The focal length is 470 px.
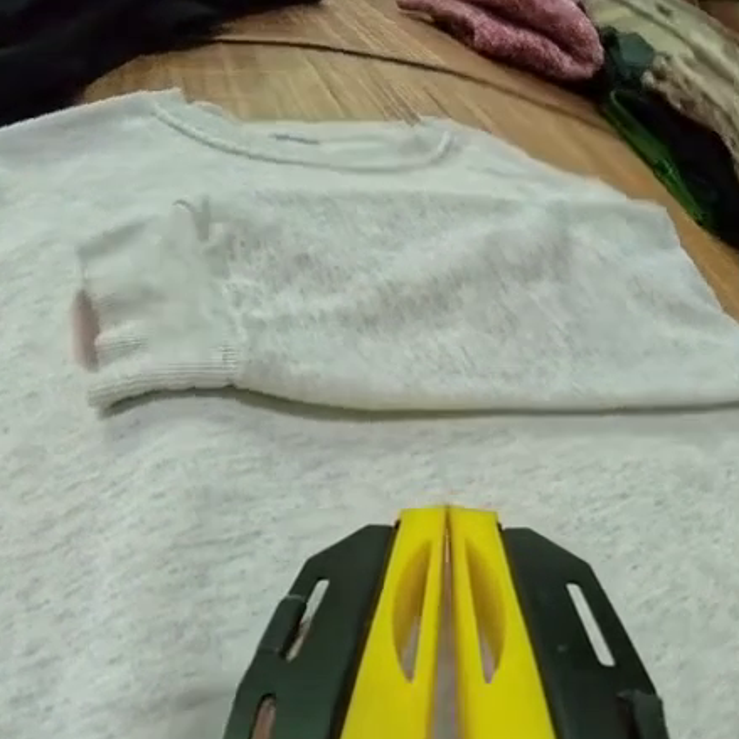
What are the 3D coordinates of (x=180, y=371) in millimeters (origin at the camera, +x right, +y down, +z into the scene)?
(-94, -3, 234)

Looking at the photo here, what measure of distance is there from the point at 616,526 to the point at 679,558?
5.3cm

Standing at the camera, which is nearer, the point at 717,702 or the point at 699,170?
the point at 717,702

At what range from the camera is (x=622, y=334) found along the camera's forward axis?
356mm

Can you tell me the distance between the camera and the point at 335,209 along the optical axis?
360 mm

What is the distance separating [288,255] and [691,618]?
336 millimetres

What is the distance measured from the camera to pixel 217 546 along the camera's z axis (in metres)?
0.183

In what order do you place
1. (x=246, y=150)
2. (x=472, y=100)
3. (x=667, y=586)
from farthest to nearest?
1. (x=472, y=100)
2. (x=246, y=150)
3. (x=667, y=586)

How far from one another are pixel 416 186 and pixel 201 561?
368mm

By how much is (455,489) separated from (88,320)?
0.222 meters

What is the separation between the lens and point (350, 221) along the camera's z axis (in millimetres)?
355

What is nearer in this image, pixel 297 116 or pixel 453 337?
pixel 453 337

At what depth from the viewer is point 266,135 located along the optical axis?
1.419ft

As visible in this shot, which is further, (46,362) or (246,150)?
(246,150)

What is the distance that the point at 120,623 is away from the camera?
0.502 ft

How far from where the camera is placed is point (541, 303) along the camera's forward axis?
1.141ft

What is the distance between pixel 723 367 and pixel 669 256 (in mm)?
166

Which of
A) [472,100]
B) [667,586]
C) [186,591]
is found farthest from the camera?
[472,100]

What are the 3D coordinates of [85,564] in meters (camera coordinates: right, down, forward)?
(-0.120, 0.070, 0.167)

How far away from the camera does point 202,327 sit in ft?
0.837

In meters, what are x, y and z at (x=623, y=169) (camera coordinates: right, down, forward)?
(0.418, -0.381, 0.751)

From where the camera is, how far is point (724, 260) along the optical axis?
0.683m

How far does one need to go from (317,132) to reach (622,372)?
0.358 metres
